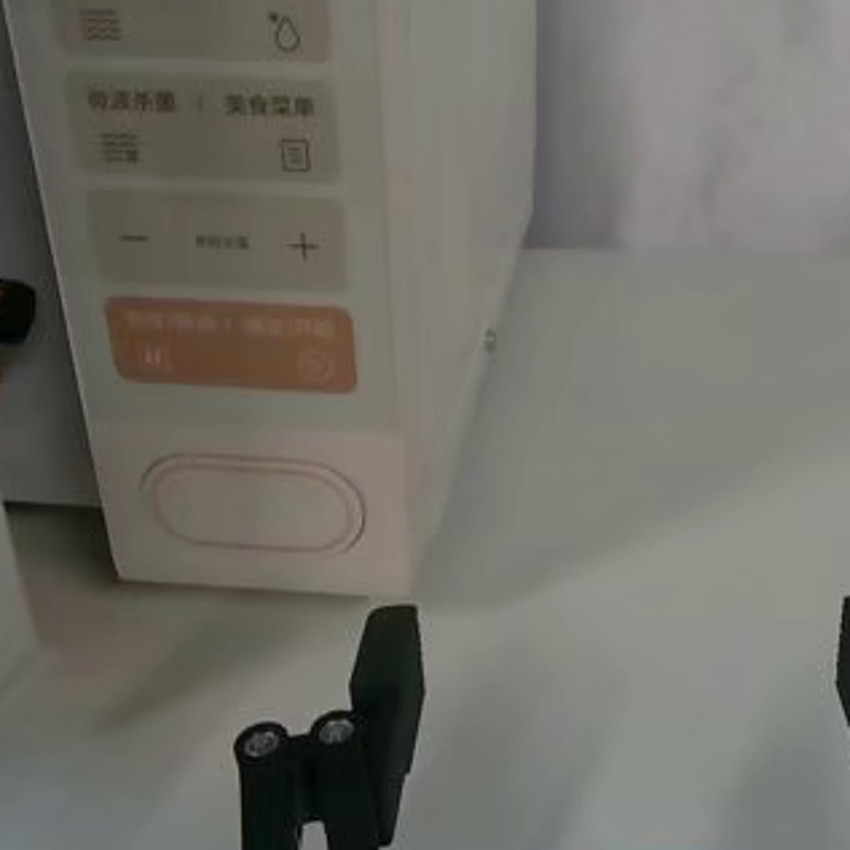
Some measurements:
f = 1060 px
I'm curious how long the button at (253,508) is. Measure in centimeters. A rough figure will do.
6 centimeters

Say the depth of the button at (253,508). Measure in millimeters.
267 millimeters

